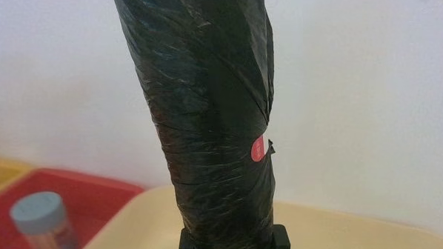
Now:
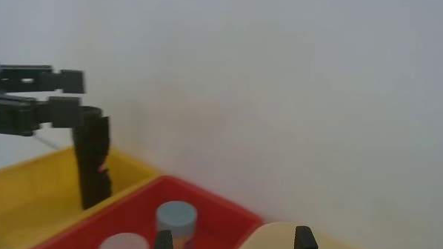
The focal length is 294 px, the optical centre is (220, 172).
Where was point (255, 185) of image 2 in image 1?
[128, 154]
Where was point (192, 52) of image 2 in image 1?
[6, 17]
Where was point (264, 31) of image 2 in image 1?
out of view
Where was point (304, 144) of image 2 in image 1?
hidden
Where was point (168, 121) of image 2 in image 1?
[18, 106]
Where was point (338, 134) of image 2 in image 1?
hidden
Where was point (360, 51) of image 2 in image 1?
out of view
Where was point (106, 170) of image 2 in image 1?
out of view
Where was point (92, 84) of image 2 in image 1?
out of view
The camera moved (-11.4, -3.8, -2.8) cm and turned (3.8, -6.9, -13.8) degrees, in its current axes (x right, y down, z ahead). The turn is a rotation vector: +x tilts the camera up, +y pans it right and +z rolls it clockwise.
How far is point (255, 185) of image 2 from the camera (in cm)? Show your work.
Match in image 1: (128, 154)
Lens distortion: small
With the camera's turn undone = (128, 154) rotated by (-3.8, 6.9, 13.8) degrees = (170, 157)
Disparity in x = 170 − 255 = -85 px
Pixels from centre = 170 − 220 = -50 px
Depth = (focal length × move right − pixels from centre × move ahead) / disparity = (294 × (-11.4) − (-50) × (-2.8)) / (-85) = (-3351.6 − 140) / (-85) = -3491.6 / (-85) = 41.1 cm
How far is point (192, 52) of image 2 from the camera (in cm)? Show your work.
Match in image 1: (6, 17)
Lens distortion: small
With the camera's turn undone = (6, 17) rotated by (-3.8, 6.9, 13.8) degrees = (97, 13)
Disparity in x = 97 − 192 = -95 px
Pixels from centre = 97 − 220 = -123 px
Depth = (focal length × move right − pixels from centre × move ahead) / disparity = (294 × (-11.4) − (-123) × (-2.8)) / (-95) = (-3351.6 − 344.4) / (-95) = -3696 / (-95) = 38.9 cm
